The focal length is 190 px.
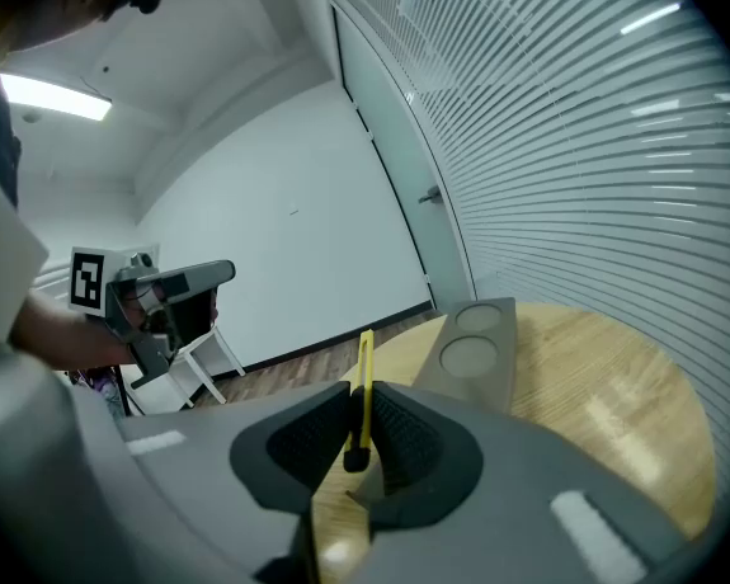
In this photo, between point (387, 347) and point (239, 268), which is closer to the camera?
point (387, 347)

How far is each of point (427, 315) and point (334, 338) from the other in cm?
100.5

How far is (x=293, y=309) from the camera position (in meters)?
1.96

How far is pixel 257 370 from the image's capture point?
219.4 centimetres

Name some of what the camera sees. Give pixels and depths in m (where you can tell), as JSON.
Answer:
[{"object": "box", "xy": [474, 342], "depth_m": 0.256}, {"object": "knife", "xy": [363, 375]}, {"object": "white stool", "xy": [203, 373]}]

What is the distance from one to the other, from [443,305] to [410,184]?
3.266 ft

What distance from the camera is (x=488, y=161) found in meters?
0.43

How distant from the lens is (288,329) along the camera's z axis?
2.04 m

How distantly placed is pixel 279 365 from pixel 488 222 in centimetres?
238.1

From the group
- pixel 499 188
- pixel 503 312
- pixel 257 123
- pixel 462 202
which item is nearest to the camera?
pixel 503 312

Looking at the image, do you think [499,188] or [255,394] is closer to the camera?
[499,188]

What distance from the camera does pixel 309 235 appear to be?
5.606 feet

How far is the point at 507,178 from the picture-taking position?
1.285 ft

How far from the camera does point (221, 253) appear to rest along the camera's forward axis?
177.4 centimetres

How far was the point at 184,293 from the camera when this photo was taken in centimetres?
15.7

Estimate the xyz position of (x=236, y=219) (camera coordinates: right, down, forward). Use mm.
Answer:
(-1303, -741, 1657)

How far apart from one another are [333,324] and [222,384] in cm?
186.0

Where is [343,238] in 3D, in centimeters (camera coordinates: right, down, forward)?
(-19.7, -49.5, 170.9)
